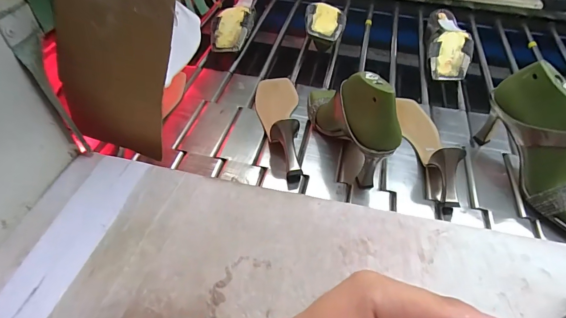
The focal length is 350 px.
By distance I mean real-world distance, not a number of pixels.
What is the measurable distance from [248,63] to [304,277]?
87.1 centimetres

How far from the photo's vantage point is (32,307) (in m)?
0.332

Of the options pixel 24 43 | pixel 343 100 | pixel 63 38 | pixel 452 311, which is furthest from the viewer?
pixel 343 100

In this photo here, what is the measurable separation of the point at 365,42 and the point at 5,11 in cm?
67.4

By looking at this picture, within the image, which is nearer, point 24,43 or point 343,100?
point 24,43

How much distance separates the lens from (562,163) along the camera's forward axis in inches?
18.43

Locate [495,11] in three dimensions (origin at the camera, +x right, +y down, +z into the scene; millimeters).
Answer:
(555, -384, 911)

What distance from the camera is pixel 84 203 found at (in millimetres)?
411

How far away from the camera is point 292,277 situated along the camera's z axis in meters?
0.360

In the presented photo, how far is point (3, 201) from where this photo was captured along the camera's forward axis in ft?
1.204

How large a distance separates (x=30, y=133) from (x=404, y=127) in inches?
21.01

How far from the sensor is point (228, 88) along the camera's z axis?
66.0 cm

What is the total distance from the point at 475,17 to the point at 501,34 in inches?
4.86

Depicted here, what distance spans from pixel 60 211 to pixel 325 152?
383 millimetres

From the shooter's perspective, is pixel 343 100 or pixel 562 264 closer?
pixel 562 264

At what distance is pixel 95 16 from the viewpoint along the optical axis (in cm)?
37.6

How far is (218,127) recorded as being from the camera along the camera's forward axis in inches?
22.98

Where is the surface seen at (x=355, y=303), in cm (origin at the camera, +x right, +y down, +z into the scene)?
(2.3, 4.7, 11.3)

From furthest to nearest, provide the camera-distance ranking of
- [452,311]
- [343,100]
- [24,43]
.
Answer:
[343,100] > [24,43] > [452,311]

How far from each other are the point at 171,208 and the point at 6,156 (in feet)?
0.563

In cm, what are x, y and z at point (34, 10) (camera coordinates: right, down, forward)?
(-25.4, -15.2, 35.7)

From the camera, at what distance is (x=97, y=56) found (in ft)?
1.305

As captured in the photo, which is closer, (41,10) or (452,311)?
(452,311)
